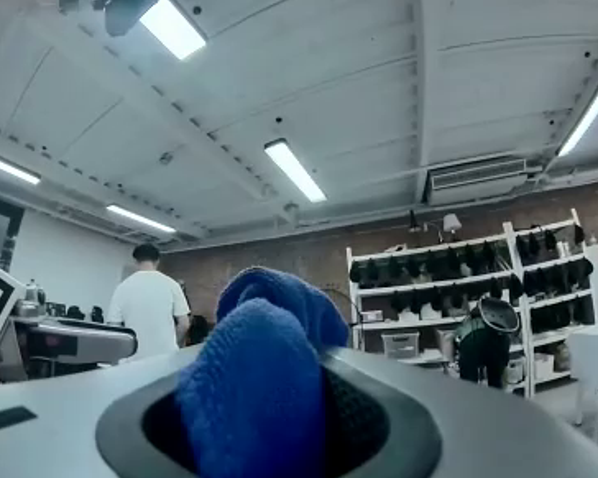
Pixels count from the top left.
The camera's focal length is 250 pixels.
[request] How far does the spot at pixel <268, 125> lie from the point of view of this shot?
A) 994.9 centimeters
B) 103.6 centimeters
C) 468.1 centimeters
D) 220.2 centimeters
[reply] D) 220.2 centimeters
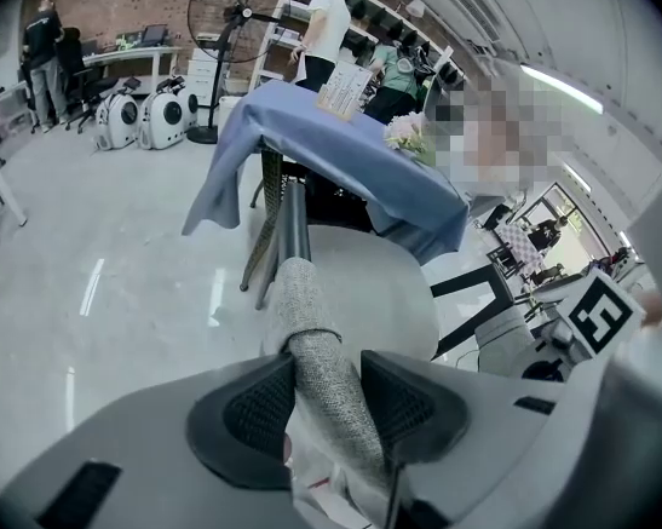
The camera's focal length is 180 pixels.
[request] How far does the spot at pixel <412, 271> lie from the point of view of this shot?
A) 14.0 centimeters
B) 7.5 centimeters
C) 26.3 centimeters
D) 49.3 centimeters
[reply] D) 49.3 centimeters
